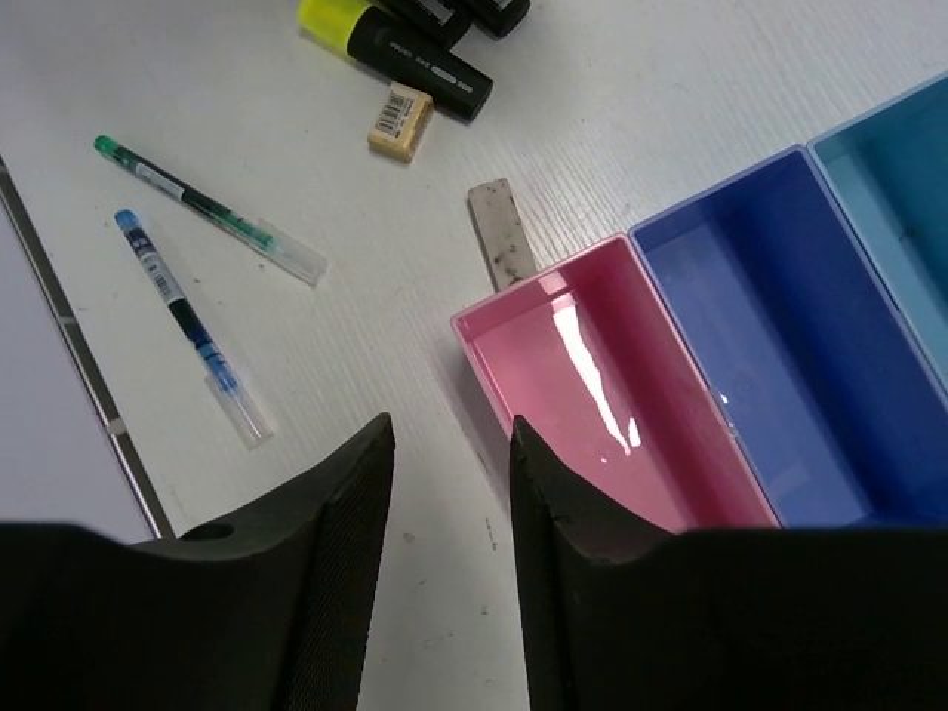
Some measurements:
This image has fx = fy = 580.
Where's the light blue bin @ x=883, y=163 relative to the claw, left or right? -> Aligning the TCP with the light blue bin @ x=883, y=163 requires a shift to the right.
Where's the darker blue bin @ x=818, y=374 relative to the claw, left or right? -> Aligning the TCP with the darker blue bin @ x=818, y=374 requires a shift to the right.
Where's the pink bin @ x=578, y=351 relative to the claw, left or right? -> Aligning the TCP with the pink bin @ x=578, y=351 requires a shift to the right.
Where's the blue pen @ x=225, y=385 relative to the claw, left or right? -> Aligning the TCP with the blue pen @ x=225, y=385 requires a shift to the left.
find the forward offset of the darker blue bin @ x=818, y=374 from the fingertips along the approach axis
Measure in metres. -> The gripper's remaining advance to be level with the darker blue bin @ x=818, y=374 is 0.087m.
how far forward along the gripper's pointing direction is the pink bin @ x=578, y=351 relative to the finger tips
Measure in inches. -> For the fingertips to be even with the pink bin @ x=578, y=351, the arm must advance 4.0in.
